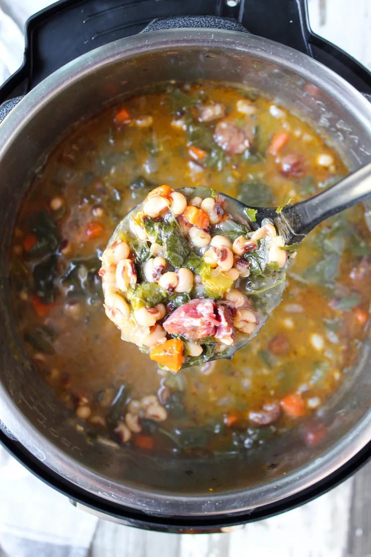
- Next: overall length of the black pot handle at (194,23).
- About 5.1 cm.
- Next: overall length of the chunk of ham at (202,321).
- About 3.0 cm.
- Next: overall length of the black-eyed pea at (125,274).
- About 1.5 cm.
